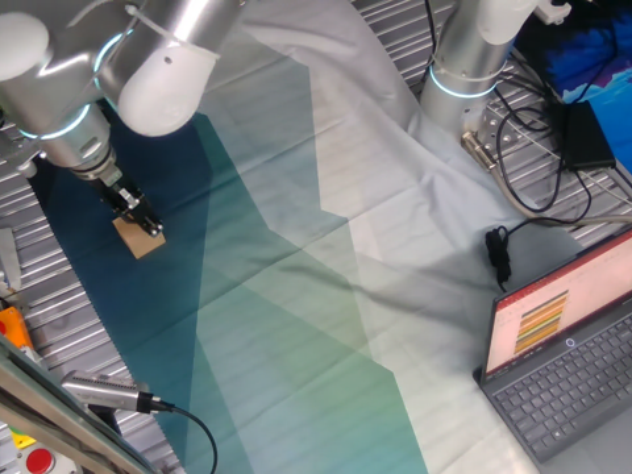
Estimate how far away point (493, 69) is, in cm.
103.5
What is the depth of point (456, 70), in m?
1.03
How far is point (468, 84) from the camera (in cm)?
105.5
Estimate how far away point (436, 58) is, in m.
1.06
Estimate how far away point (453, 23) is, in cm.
98.4
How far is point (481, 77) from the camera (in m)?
1.04
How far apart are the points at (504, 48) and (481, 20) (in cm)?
10.1
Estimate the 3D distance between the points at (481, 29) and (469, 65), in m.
0.08
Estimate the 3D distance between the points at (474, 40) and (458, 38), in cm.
2.9
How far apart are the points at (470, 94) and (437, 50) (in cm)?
9.9
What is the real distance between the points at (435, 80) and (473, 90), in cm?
7.0
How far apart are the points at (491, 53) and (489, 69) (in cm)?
3.9
